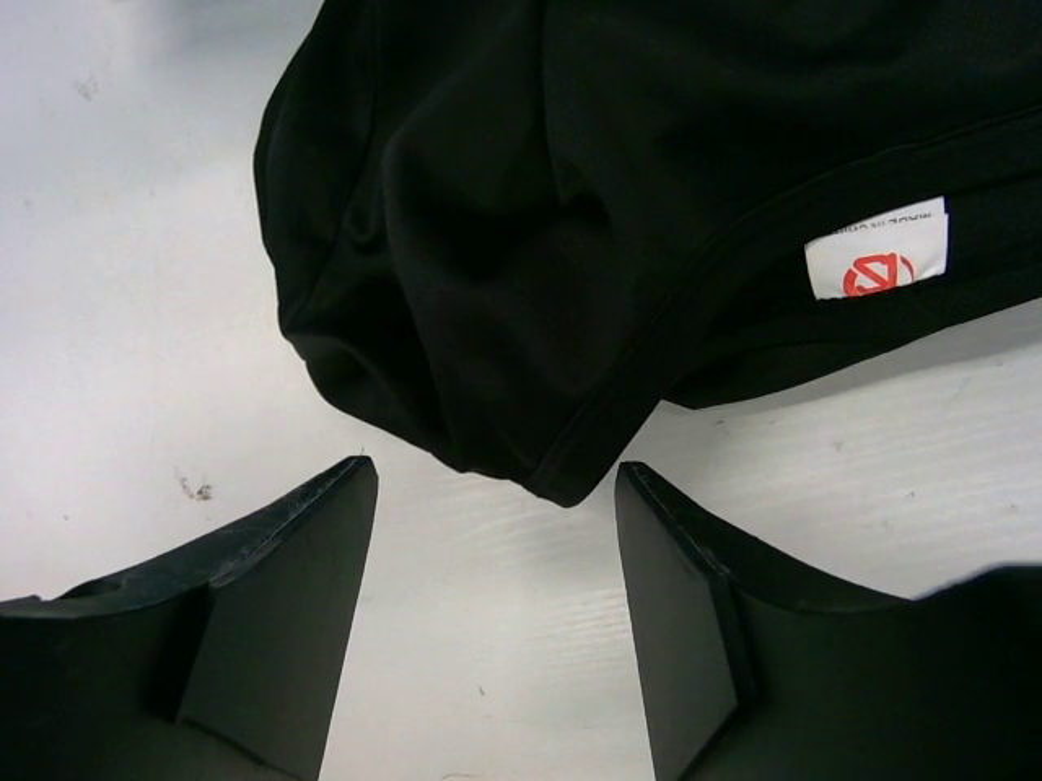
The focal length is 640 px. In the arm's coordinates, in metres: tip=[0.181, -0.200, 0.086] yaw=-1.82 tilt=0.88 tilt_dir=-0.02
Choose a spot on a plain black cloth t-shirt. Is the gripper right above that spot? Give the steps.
Plain black cloth t-shirt: at (541, 212)
Spot straight below the gripper: (508, 465)
Error right in the image ~ 0.007 m
Error up in the image ~ 0.064 m
Image right, in the arm's axes = (cos(yaw), sin(yaw)) = (cos(-1.82), sin(-1.82)) = (-0.247, -0.969)
Image up, in the arm's axes = (-sin(yaw), cos(yaw)) = (0.969, -0.247)
Move = error right * image right + error up * image up = 0.007 * (-0.247, -0.969) + 0.064 * (0.969, -0.247) = (0.060, -0.023) m
Goal = tip + move = (0.181, -0.200) + (0.060, -0.023) = (0.241, -0.223) m
Distance to move = sqrt(0.060**2 + (-0.023)**2) = 0.064 m
Lined up (within 0.02 m)? 0.064 >= 0.02, so no
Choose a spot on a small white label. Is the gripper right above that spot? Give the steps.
Small white label: at (891, 251)
Spot straight below the gripper: (508, 465)
Error right in the image ~ 0.091 m
Error up in the image ~ 0.053 m
Image right, in the arm's axes = (cos(yaw), sin(yaw)) = (cos(-1.82), sin(-1.82)) = (-0.247, -0.969)
Image up, in the arm's axes = (-sin(yaw), cos(yaw)) = (0.969, -0.247)
Move = error right * image right + error up * image up = 0.091 * (-0.247, -0.969) + 0.053 * (0.969, -0.247) = (0.029, -0.101) m
Goal = tip + move = (0.181, -0.200) + (0.029, -0.101) = (0.210, -0.301) m
Distance to move = sqrt(0.029**2 + (-0.101)**2) = 0.105 m
Lined up (within 0.02 m)? 0.105 >= 0.02, so no
